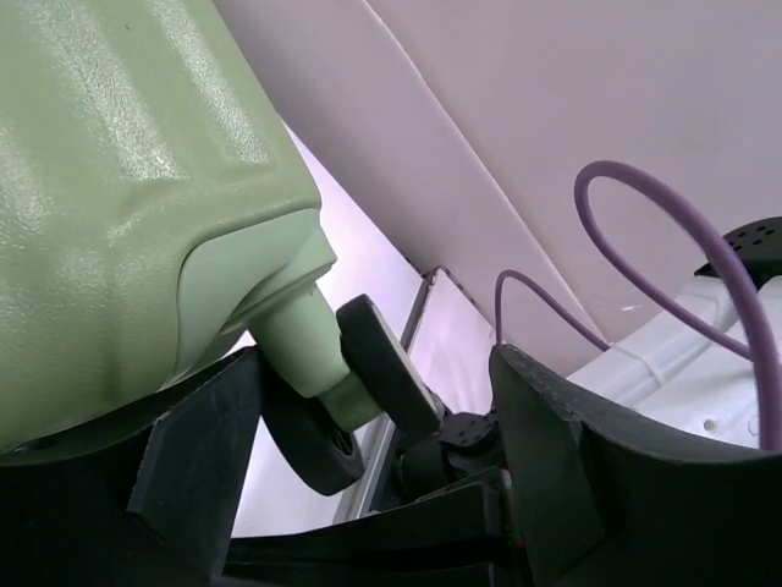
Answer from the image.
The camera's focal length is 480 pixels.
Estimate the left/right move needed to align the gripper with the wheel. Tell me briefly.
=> Estimate: 2.1 centimeters left.
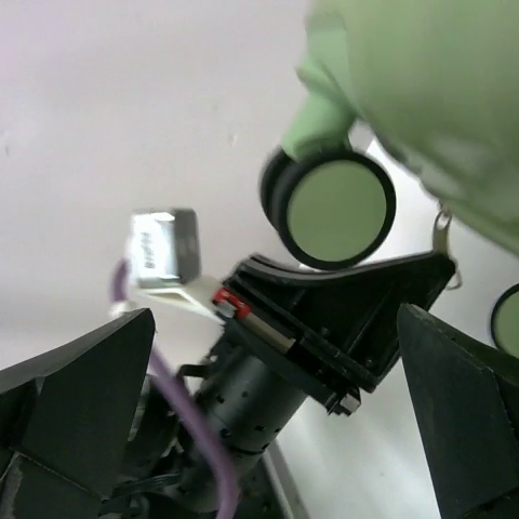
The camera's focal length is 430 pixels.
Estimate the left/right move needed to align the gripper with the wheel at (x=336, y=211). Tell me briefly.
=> Estimate: 2.5 centimeters right.
